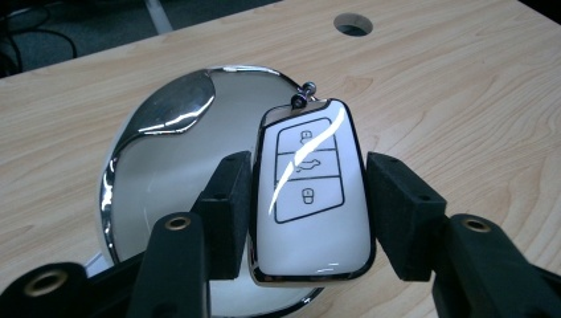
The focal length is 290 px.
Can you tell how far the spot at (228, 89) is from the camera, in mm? 150
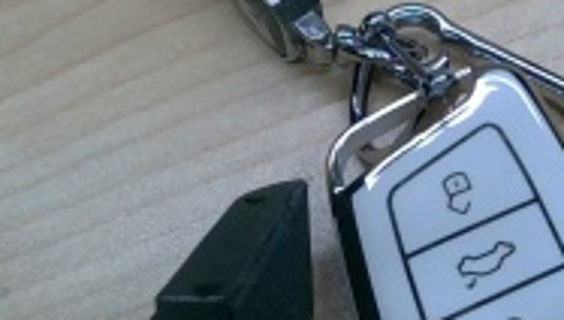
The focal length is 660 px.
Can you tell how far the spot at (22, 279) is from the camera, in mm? 119
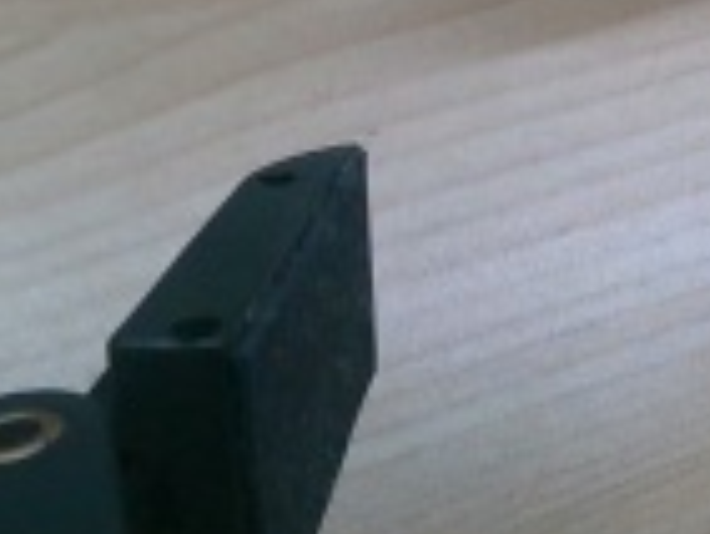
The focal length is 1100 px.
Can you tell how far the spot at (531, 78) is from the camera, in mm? 176
